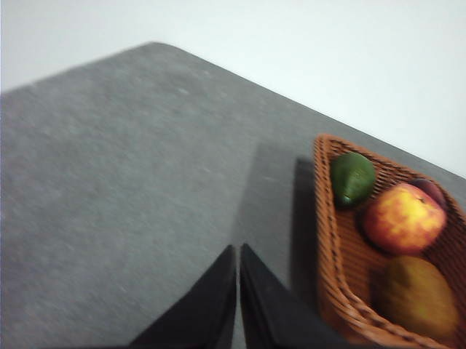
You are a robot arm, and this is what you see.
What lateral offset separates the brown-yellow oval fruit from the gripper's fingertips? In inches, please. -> right 5.2 in
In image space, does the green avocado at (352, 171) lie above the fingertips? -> yes
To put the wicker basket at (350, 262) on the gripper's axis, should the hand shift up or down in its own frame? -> down
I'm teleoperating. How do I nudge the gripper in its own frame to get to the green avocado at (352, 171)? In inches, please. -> right 5.0 in, down 2.2 in, forward 9.7 in
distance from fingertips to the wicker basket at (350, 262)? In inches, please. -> 9.1 in
